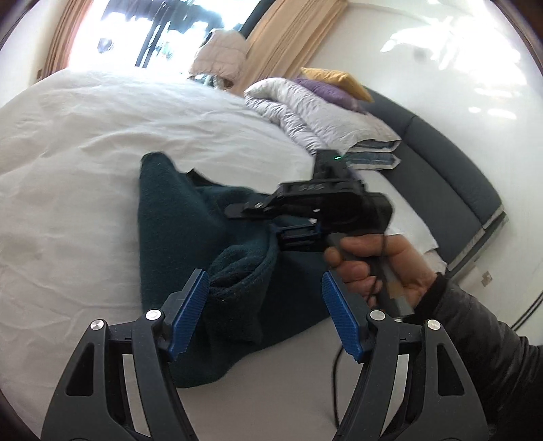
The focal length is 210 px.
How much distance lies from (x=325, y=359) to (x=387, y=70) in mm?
2168

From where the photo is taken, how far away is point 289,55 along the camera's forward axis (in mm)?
1829

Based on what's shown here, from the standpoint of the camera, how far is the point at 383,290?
176 mm

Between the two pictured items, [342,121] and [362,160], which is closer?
[342,121]

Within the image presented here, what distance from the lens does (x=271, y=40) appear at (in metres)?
1.637

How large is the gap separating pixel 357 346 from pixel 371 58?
7.743ft

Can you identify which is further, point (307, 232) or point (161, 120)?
point (161, 120)

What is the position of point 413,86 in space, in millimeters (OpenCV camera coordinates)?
(1252, -1108, 1168)

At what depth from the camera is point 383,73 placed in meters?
1.362

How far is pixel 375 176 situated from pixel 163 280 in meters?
1.244

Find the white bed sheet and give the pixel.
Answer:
(85, 136)

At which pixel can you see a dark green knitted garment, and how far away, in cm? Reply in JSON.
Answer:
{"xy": [176, 231], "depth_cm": 21.5}

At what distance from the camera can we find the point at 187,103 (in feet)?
2.319

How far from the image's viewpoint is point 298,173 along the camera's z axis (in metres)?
0.711

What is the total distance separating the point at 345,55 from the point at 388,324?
8.367ft

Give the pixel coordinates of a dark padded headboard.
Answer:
(458, 176)

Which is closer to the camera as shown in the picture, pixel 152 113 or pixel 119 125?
pixel 119 125

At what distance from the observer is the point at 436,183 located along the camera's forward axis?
1006 mm

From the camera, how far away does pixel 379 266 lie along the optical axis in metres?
0.194

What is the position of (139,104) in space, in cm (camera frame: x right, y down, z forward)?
(-39.7, -35.7, 50.5)
